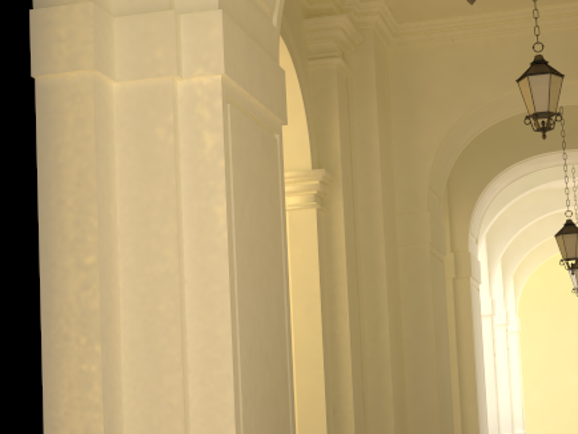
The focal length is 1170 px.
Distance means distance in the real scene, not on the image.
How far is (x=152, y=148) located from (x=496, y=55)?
30.2ft

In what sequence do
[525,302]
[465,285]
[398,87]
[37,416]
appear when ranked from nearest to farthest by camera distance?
[37,416] → [398,87] → [465,285] → [525,302]

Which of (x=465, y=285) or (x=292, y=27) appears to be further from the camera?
(x=465, y=285)

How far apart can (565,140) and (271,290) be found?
12.7m

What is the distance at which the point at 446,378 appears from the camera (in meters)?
16.3

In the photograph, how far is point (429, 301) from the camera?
1559 centimetres

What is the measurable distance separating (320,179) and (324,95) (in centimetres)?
123

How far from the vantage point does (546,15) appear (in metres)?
15.6

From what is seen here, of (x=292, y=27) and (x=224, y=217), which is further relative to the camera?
(x=292, y=27)

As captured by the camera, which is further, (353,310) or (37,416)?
(353,310)

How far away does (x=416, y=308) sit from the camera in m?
15.6

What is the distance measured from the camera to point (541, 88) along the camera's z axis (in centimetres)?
1186

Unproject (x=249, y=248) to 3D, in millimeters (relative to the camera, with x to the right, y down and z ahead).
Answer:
(-261, 215, 7895)

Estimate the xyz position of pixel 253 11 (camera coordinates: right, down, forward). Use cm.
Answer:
(-24, -146, 846)

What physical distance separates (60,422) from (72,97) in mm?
2021

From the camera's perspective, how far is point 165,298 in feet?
24.3

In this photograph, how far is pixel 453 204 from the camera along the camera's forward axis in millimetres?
20265

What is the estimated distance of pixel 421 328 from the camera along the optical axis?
1557 centimetres

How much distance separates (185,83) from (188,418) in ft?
7.11

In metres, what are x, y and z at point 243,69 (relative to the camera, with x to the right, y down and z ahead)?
(-0.30, -0.99, 8.00)

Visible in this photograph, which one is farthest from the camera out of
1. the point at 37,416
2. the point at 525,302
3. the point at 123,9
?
the point at 525,302

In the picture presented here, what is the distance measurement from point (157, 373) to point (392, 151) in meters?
9.12

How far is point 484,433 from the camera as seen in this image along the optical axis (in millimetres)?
20186
